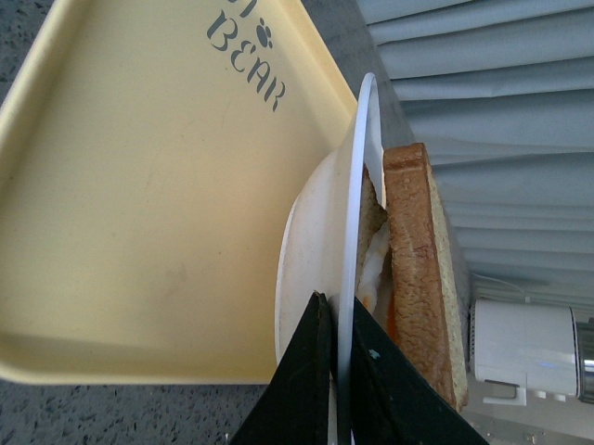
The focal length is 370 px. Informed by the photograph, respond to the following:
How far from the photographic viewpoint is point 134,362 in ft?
0.422

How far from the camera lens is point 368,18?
0.374 m

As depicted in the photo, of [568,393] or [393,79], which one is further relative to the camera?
[568,393]

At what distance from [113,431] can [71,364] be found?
0.120ft

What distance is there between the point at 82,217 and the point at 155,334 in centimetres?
5.1

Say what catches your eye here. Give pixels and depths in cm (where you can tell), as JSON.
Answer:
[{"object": "sandwich", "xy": [419, 277], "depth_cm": 11.9}, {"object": "white box", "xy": [525, 349]}]

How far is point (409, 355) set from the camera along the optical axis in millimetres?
111

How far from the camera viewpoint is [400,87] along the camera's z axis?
1.528 feet

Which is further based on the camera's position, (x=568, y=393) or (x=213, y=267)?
(x=568, y=393)

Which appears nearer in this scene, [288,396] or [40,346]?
[288,396]

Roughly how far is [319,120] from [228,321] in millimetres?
165

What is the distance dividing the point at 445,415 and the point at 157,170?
127mm

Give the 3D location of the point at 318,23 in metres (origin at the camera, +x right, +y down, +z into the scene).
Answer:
(0.017, -0.158, 0.286)

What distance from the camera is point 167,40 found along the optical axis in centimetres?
15.1

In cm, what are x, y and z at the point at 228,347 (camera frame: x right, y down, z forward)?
(-3.2, 5.7, 17.5)

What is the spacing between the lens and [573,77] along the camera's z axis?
391 mm

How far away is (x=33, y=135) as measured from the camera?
0.104 m

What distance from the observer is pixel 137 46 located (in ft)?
0.453
